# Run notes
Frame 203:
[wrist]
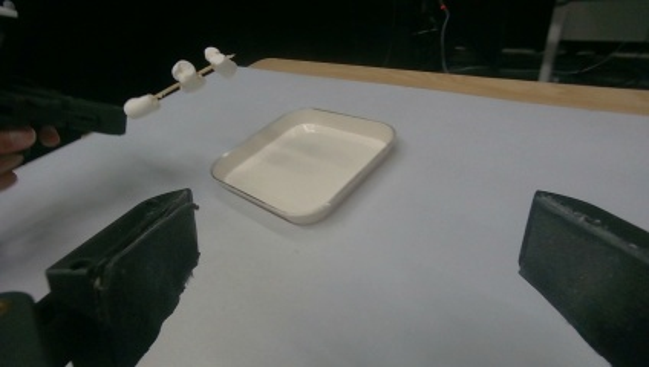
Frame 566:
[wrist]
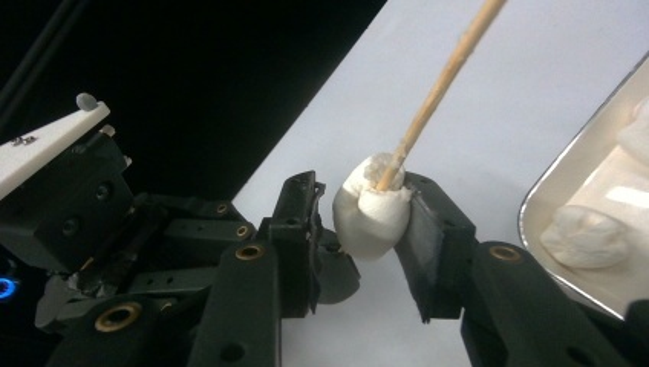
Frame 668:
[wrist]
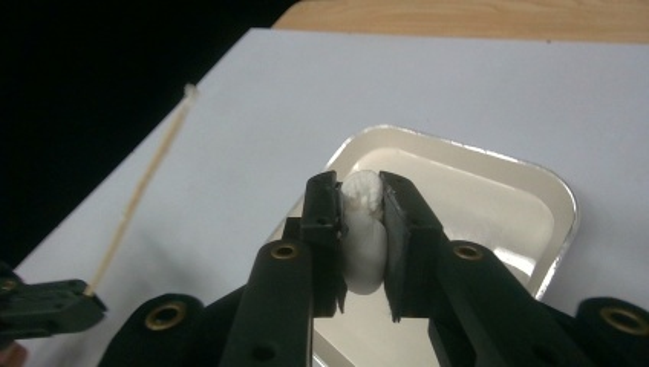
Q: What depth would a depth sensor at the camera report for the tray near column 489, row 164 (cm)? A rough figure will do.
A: 20 centimetres
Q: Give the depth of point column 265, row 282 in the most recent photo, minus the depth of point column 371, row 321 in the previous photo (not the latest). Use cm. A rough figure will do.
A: -14 centimetres
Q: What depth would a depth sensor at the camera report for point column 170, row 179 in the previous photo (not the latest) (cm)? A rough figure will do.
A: 98 centimetres
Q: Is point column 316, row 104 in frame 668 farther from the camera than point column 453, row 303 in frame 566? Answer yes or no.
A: yes
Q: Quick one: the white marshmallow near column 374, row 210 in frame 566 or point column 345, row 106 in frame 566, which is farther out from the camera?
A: point column 345, row 106 in frame 566
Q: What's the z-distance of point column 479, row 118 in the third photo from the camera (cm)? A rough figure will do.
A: 23 centimetres
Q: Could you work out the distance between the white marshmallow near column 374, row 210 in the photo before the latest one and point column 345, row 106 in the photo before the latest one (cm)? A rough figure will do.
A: 28 centimetres
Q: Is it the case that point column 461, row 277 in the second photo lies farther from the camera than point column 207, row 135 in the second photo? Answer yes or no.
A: no
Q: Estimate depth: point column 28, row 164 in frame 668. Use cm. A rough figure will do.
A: 69 centimetres
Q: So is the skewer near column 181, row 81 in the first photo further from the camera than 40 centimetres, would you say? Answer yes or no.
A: no
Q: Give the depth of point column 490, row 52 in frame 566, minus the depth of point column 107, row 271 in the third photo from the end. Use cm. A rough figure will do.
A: 19 centimetres
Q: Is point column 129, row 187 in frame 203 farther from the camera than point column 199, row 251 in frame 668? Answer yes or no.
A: yes
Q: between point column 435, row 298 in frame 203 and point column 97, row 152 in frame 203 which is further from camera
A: point column 97, row 152 in frame 203
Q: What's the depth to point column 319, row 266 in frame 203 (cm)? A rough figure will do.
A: 24 centimetres
